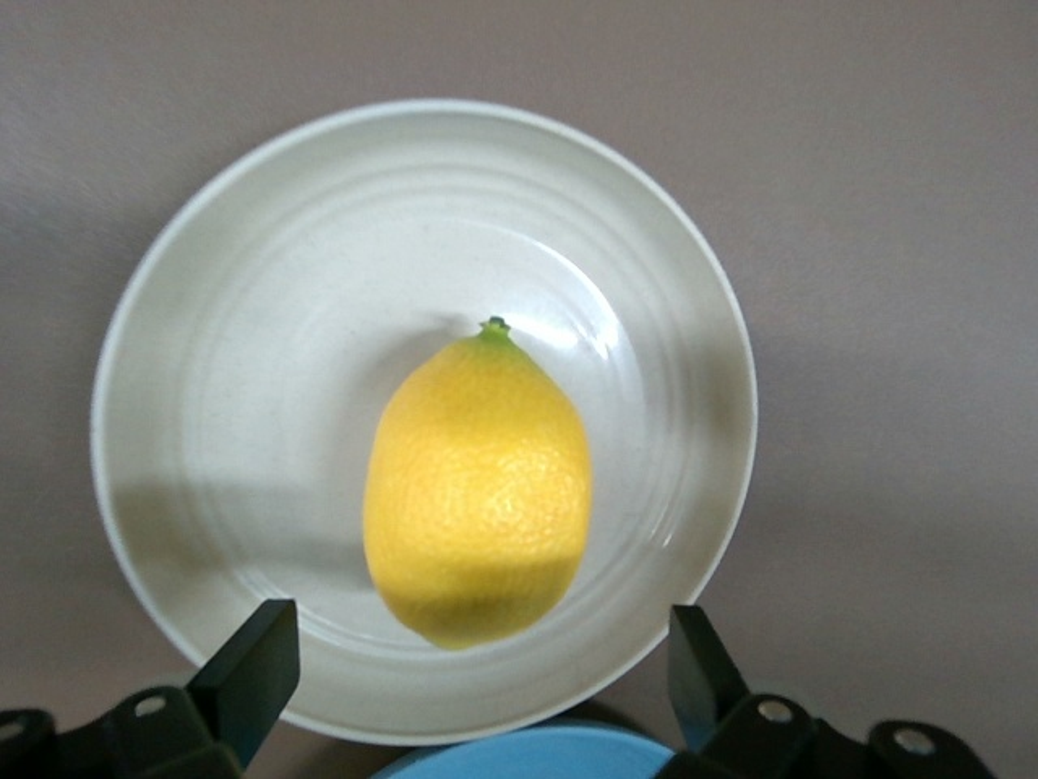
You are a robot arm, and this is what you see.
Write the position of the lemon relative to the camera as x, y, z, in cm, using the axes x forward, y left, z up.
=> (15.5, 1.1, -2.2)
